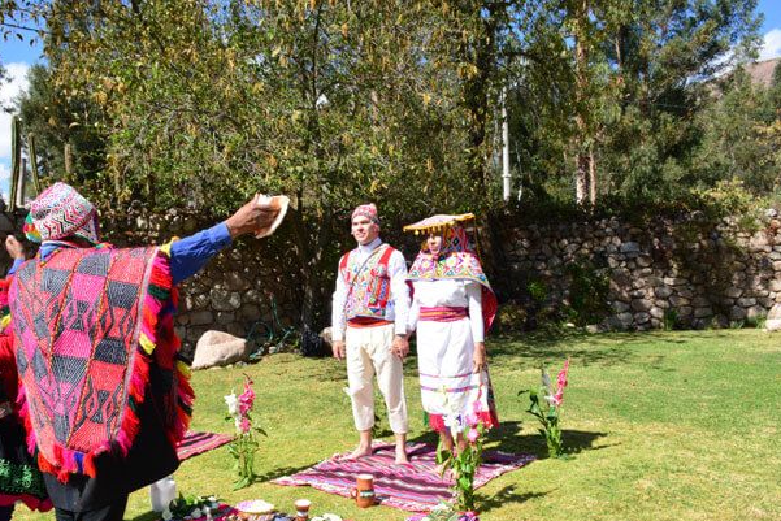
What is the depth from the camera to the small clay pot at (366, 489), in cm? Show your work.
Edges: (363, 473), (365, 508)
True size parallel to the image plane ≈ 22.3 cm
Size in pixels = √((365 - 363)² + (508 - 473)²) = 35 px
Focal length ≈ 680 px
Depth = focal length · true size / size in pixels = 680 · 22.3 / 35 = 433.3 cm
